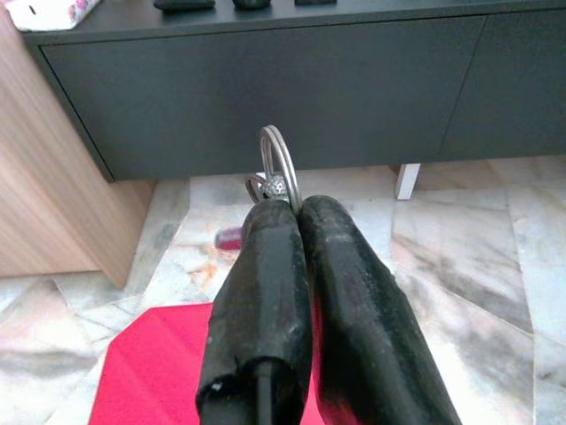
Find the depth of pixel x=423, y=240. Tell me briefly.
Estimated at 96.9 cm.

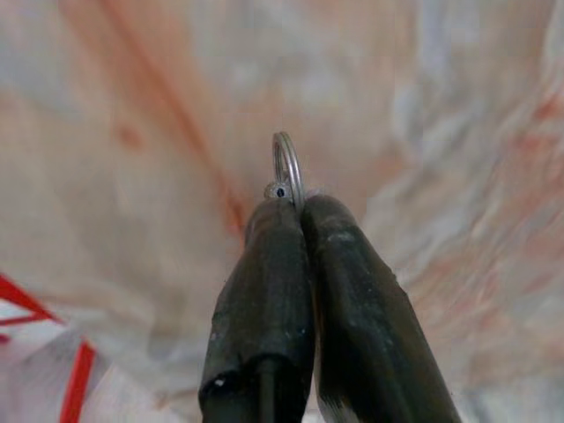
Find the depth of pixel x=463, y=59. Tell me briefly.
Estimated at 15.3 cm.

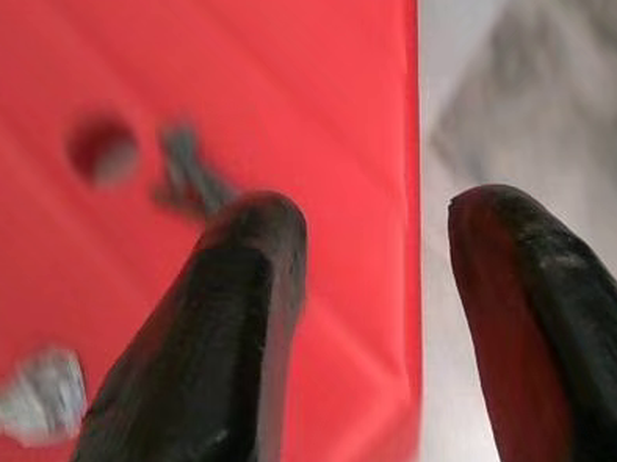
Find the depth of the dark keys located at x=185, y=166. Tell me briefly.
Estimated at 26.5 cm.

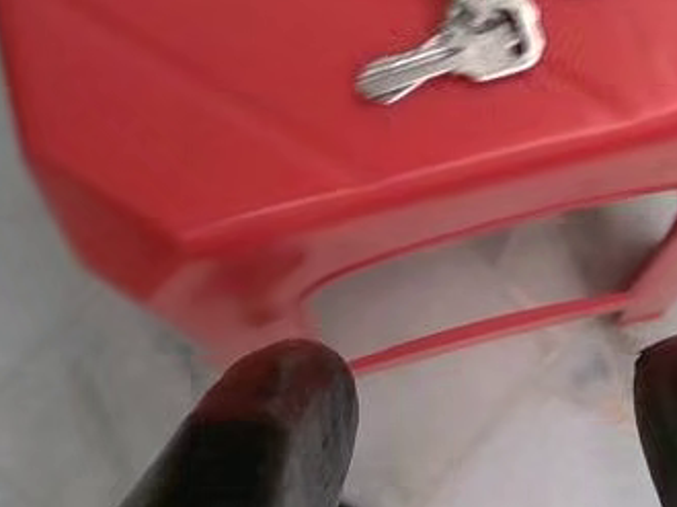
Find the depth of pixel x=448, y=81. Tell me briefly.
Estimated at 22.2 cm.

